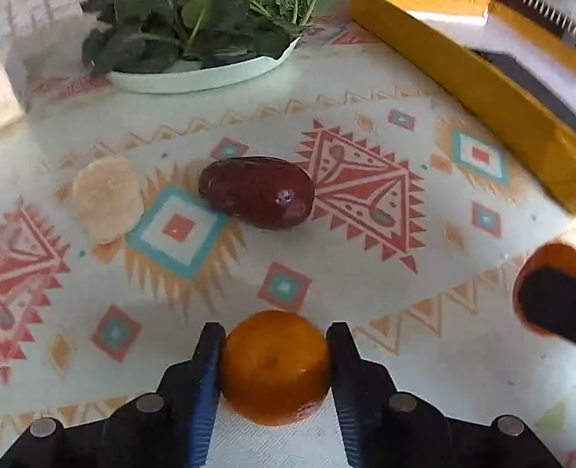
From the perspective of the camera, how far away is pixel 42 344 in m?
0.122

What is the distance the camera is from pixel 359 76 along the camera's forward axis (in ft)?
0.845

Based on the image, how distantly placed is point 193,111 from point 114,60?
2.85 inches

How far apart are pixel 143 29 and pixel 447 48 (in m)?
0.221

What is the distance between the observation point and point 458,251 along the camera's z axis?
160mm

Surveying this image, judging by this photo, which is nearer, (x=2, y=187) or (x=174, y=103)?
(x=2, y=187)

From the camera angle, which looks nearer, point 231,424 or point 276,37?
point 231,424

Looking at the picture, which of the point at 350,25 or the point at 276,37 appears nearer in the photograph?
the point at 276,37

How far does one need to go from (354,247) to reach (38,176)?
187 millimetres

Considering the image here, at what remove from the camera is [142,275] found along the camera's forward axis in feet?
0.480

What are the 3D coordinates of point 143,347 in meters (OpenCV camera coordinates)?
(-0.055, 0.043, 0.127)

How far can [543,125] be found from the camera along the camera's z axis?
17.5cm

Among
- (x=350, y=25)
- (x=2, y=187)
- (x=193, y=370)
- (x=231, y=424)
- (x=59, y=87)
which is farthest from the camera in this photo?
(x=350, y=25)

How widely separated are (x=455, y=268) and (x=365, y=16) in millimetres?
284

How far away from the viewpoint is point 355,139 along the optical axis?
0.678ft

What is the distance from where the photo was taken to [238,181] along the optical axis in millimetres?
149

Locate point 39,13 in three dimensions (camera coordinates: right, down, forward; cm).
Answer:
(-48.6, -43.9, 49.7)

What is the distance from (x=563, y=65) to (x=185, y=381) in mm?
479

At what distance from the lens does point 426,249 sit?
0.161 meters

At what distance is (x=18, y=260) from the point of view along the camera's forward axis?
0.146 meters

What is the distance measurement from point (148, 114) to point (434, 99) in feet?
0.669

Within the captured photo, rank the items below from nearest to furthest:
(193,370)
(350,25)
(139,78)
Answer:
(193,370), (139,78), (350,25)

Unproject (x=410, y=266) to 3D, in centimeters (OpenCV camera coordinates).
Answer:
(5.4, 1.4, 15.4)
